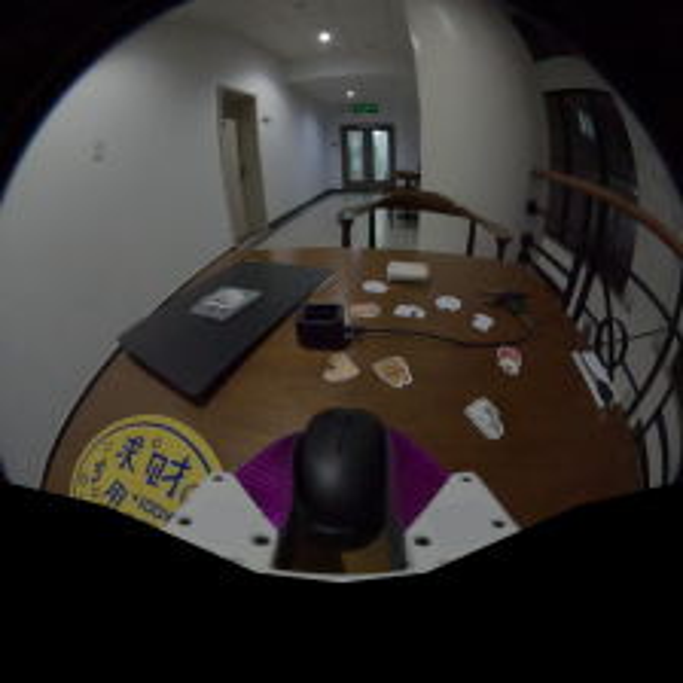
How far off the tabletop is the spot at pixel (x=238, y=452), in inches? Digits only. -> 0.0
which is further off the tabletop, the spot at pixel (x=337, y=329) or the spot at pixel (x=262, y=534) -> spot at pixel (x=262, y=534)
